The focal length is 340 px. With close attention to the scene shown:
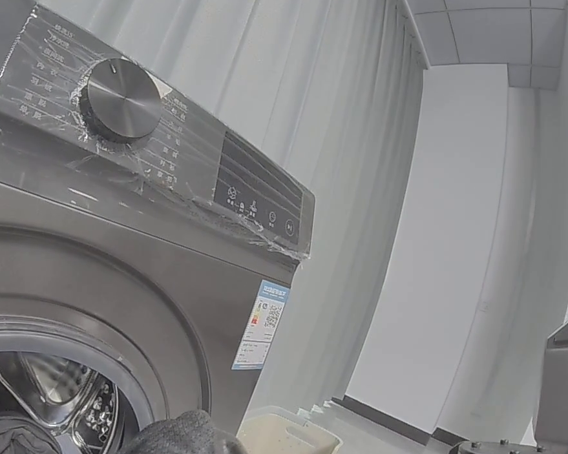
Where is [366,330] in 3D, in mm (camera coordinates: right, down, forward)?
(639, 761, 2484)

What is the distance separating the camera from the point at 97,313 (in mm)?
232

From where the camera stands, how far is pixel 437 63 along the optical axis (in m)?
2.956

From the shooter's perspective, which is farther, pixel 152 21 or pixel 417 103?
pixel 417 103

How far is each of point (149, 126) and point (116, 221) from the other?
0.074 m

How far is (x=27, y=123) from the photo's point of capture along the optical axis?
0.158 meters

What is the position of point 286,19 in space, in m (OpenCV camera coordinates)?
(0.044, -0.813, 1.238)

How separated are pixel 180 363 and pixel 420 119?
3048mm

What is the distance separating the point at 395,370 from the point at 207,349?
2382 mm

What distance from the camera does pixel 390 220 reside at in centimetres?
247.6

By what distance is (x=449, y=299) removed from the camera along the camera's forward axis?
7.732ft

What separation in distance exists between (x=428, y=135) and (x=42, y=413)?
3.054m

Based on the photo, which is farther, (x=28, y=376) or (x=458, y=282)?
(x=458, y=282)

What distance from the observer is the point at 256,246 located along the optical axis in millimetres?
359

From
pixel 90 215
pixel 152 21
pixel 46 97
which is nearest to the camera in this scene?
pixel 46 97

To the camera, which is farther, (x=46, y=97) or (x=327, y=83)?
(x=327, y=83)

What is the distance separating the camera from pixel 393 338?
7.941 ft

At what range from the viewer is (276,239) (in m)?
0.376

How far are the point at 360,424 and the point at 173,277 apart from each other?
2351 mm

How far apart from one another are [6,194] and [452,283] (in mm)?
2659

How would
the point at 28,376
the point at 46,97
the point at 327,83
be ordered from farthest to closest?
the point at 327,83, the point at 28,376, the point at 46,97

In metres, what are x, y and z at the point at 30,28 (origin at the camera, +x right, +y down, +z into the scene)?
(-0.151, -0.134, 0.157)

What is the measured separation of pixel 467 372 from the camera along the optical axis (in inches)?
87.45
